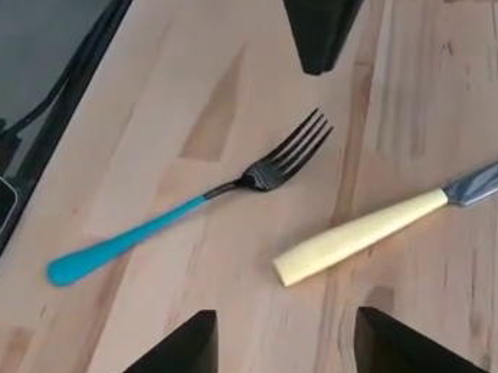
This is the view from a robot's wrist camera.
- If you kept only the pixel columns with index above width / 2, would the knife near <344, 239> still be visible?
- yes
- Turn this picture through a full turn: is the knife near <344, 239> then on the left or right of it?
- right
- Which of the knife near <344, 239> or the fork near <271, 172> has the larger y coordinate if y increases upward in the image?
- the fork
